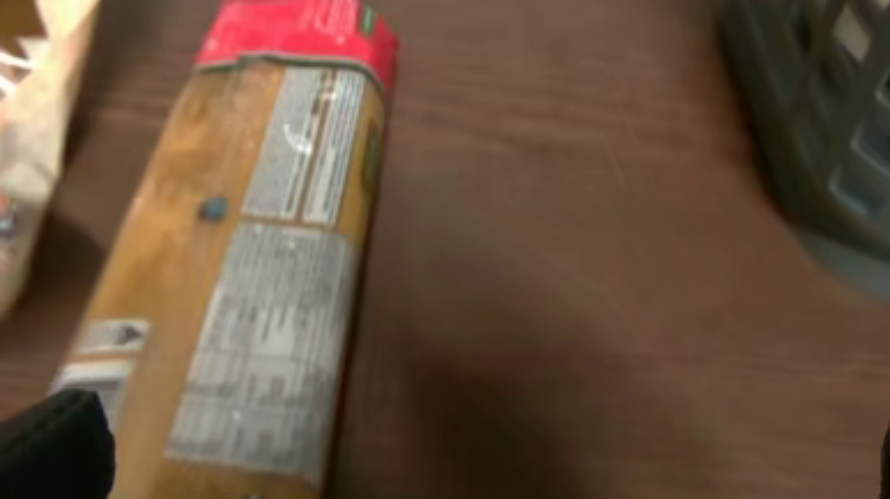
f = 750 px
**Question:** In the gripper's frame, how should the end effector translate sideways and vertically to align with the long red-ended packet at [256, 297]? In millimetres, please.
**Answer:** 65 mm to the left; 68 mm down

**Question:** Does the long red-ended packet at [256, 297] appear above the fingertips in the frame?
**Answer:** yes

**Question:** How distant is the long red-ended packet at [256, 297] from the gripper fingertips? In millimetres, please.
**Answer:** 155 mm

